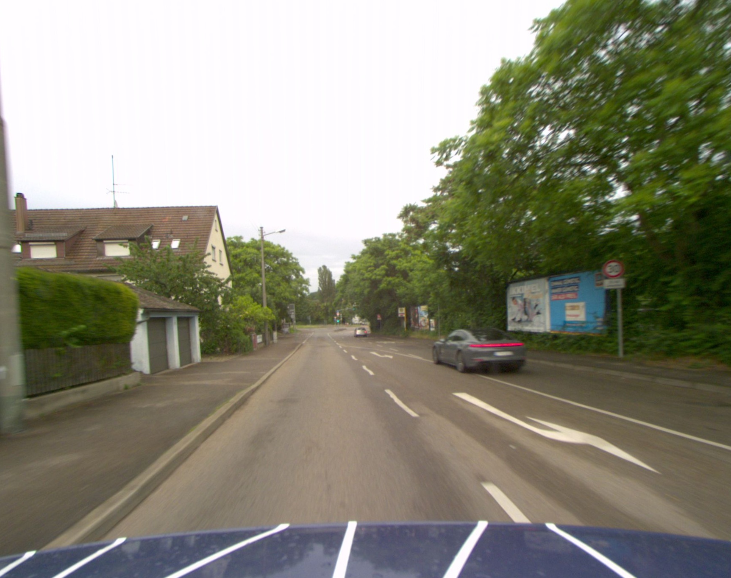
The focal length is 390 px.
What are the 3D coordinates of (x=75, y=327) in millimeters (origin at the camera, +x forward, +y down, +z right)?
(7086, 730, -5502)

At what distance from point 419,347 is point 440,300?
6.40 m

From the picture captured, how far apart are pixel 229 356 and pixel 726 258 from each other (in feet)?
68.9

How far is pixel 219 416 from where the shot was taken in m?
6.68

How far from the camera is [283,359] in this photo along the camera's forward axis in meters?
19.5

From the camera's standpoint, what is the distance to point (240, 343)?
22432mm

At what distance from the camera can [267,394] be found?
31.3ft

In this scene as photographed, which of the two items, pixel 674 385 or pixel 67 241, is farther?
pixel 67 241

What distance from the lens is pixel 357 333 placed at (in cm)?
5626

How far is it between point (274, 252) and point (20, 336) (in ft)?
158

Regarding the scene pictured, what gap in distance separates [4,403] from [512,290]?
66.8ft

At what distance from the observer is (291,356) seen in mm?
22046

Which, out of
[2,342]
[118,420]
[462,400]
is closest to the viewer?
[2,342]

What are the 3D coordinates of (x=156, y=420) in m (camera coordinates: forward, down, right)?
(6.38, 2.28, -3.64)

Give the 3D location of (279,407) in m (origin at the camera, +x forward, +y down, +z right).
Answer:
(8.09, 2.58, -1.89)

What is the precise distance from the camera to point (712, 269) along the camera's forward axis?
9.58 m

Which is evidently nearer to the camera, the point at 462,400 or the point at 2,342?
the point at 2,342

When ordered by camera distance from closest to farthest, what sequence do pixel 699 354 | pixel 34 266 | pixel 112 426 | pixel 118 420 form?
pixel 112 426
pixel 118 420
pixel 699 354
pixel 34 266

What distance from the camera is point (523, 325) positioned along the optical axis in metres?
19.8

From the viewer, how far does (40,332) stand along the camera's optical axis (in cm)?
624

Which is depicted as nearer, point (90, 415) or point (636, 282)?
point (90, 415)

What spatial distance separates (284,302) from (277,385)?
158 feet

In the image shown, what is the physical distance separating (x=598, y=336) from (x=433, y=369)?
19.5 ft
